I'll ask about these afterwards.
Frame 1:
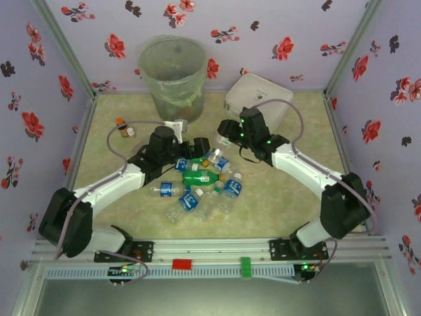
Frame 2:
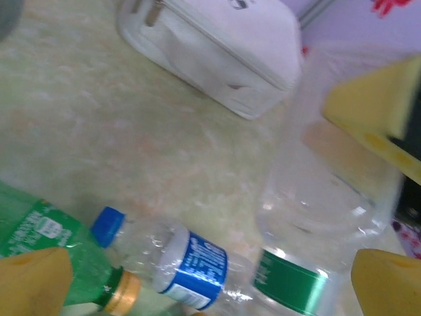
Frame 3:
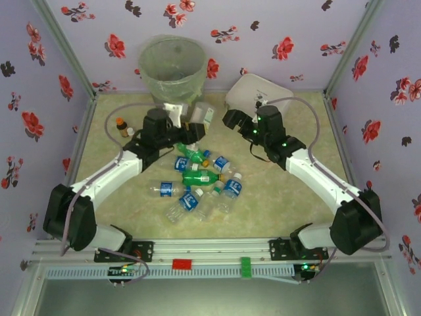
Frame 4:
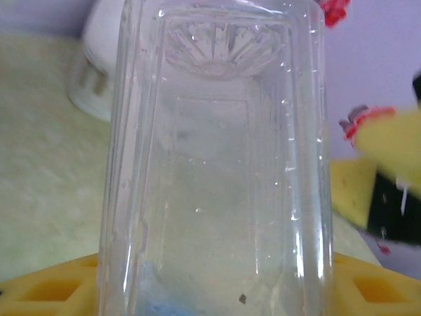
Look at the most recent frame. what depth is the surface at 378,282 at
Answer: 0.071 m.
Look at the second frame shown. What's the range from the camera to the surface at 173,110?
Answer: 0.361 m.
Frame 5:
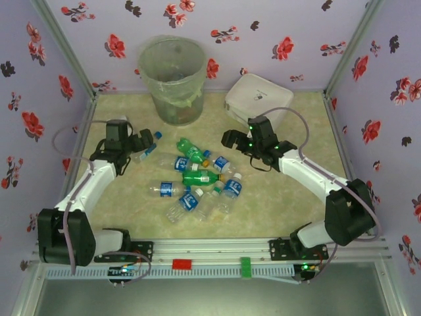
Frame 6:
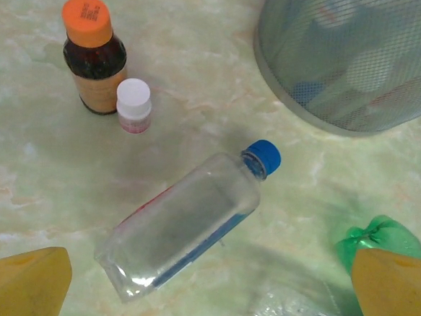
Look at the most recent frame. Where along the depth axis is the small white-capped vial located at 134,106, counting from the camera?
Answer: 0.220 m.
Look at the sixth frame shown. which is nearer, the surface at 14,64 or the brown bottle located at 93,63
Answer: The brown bottle located at 93,63.
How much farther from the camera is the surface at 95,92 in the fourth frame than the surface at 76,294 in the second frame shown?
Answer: 0.169 m.
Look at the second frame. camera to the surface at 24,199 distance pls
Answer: 0.177 m.
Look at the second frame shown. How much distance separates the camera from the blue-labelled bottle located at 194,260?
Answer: 0.226 m.
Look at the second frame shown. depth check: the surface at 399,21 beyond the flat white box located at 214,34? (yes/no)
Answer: Yes.
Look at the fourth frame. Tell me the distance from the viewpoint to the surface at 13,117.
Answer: 0.325 m.
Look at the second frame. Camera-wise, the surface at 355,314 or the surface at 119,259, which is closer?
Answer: The surface at 119,259.
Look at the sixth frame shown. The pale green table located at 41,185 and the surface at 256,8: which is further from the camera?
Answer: The surface at 256,8.
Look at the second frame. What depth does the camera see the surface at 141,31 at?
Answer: 0.342 m.
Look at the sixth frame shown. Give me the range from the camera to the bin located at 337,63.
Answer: 0.233 m.
